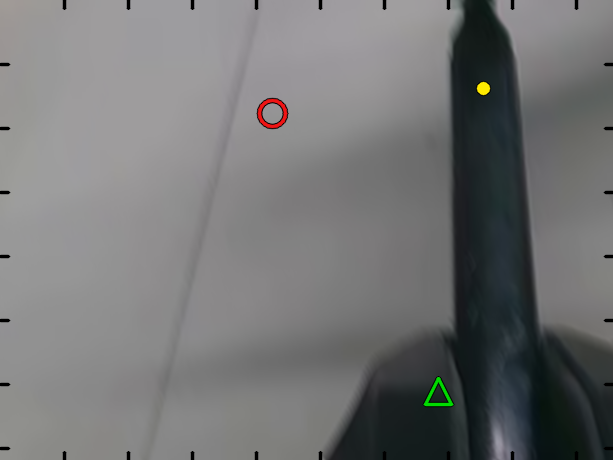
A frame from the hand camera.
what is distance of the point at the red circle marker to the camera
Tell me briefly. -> Maybe 0.344 m.
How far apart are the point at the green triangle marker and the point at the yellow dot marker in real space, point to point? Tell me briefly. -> Estimated: 0.049 m.
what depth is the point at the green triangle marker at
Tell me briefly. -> Close to 0.078 m.
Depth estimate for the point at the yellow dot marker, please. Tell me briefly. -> Somewhere near 0.113 m.
